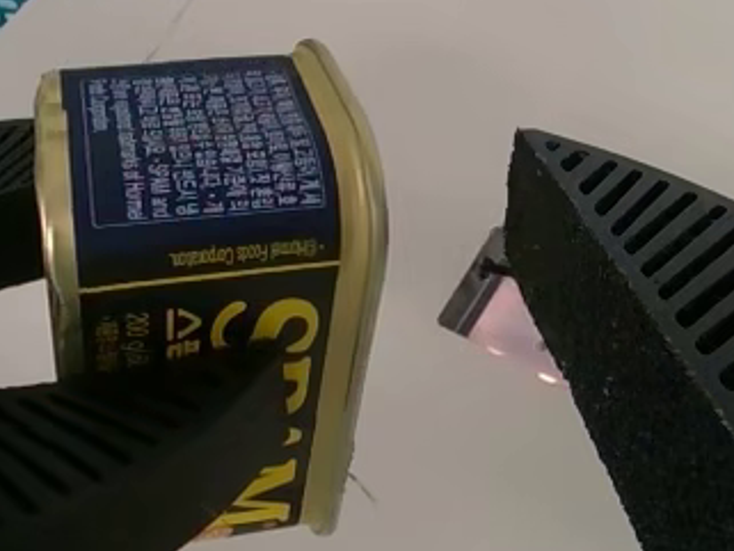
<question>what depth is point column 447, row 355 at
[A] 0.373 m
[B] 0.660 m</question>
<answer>[A]</answer>
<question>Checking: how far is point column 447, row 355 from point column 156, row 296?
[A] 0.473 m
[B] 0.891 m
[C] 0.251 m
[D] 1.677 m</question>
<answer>[C]</answer>
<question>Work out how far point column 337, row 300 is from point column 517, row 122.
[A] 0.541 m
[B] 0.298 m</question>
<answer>[B]</answer>
